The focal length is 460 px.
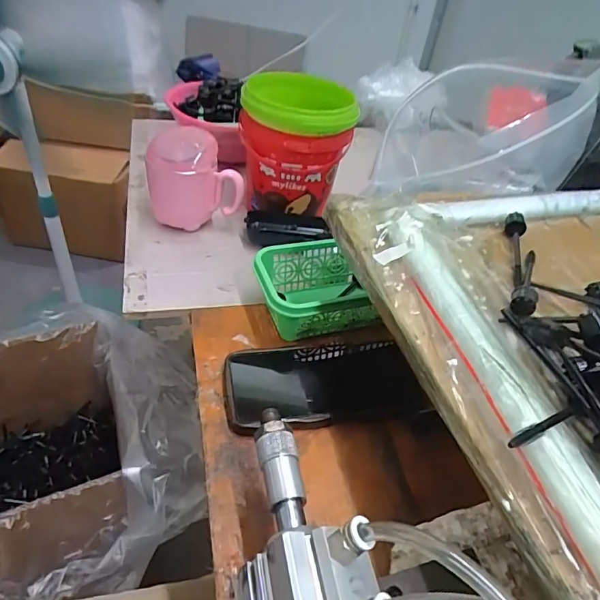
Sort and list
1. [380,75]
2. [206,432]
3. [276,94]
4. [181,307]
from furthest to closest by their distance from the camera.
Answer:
1. [380,75]
2. [276,94]
3. [181,307]
4. [206,432]

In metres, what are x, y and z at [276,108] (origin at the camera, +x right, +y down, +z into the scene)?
(-0.025, -0.201, 0.477)

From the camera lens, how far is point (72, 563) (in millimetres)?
574

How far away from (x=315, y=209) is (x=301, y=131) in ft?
0.34

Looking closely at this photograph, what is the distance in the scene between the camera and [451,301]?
0.898 feet

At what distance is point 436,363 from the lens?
25.0 centimetres

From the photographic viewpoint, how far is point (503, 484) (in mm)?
201

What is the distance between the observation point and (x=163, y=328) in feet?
4.48

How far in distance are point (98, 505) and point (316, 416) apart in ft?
1.26

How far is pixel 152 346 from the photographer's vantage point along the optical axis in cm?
78.0

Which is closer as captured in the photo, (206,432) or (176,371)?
(206,432)

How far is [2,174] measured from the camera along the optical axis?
1494mm

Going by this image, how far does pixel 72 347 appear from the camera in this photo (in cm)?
75.5

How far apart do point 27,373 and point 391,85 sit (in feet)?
2.71

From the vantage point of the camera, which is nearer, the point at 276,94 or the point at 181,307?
the point at 181,307

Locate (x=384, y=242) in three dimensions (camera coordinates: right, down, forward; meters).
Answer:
(0.060, -0.041, 0.325)

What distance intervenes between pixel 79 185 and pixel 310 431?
52.97 inches

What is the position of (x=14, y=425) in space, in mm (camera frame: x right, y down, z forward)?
(-517, 228, 825)

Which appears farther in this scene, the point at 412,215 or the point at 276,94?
the point at 276,94

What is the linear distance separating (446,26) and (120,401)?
1.49 metres

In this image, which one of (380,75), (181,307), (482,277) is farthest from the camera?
(380,75)

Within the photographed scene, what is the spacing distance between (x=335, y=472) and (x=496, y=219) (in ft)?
0.78

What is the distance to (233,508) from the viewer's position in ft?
1.03
